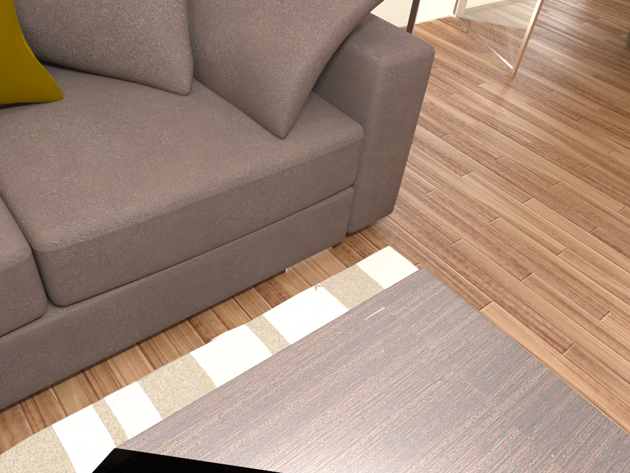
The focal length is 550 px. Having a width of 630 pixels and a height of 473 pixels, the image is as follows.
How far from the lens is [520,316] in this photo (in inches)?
76.3

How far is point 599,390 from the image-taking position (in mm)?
1740

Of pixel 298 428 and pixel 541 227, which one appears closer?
pixel 298 428

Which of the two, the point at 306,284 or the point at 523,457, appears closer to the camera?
the point at 523,457

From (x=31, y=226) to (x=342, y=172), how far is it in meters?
0.93

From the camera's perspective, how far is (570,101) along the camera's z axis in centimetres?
328

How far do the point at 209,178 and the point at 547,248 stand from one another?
1.48m

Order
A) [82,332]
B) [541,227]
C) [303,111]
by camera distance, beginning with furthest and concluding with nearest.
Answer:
[541,227]
[303,111]
[82,332]

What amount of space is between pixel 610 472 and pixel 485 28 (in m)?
3.41

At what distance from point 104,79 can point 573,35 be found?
147 inches

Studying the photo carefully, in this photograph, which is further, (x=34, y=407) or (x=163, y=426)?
(x=34, y=407)

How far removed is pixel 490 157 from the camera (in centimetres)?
271

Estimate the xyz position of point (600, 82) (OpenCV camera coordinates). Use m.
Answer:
(1.85, -1.00, 3.54)

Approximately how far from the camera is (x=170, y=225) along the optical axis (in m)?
1.40

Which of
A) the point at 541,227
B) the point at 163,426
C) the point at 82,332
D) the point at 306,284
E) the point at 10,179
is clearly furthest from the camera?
the point at 541,227

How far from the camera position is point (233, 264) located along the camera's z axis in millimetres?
1691

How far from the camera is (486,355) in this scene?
1085 millimetres

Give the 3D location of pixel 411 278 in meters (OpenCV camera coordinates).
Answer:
(0.22, 0.09, 1.22)

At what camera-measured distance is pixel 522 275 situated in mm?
2097

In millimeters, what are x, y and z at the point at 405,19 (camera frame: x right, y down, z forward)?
(423, -1018, 2560)

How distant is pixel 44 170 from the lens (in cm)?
136

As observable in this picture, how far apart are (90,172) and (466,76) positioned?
264 centimetres

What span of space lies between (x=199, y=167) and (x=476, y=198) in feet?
4.68
